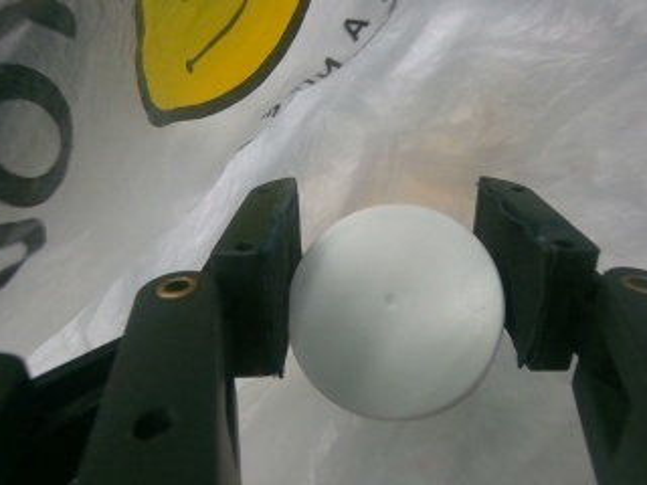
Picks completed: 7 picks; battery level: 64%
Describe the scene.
A dark two-fingered gripper has its jaws on either side of a round white object with a smooth surface. Behind it is a crinkled, whitish plastic bag or sheet. Part of a yellow graphic with a dark outline and some dark lettering is printed on it at the upper left.
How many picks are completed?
7 picks have been completed.
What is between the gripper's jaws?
A round, smooth white object is between the two dark jaws.
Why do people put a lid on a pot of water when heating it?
A lid traps heat and steam, so the water comes to a boil faster.
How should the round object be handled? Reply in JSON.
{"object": "round white object", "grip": "pinch evenly from both sides", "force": "gentle but firm", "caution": "the smooth surface may slip"}
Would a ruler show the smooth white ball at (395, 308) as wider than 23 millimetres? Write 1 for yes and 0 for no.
1
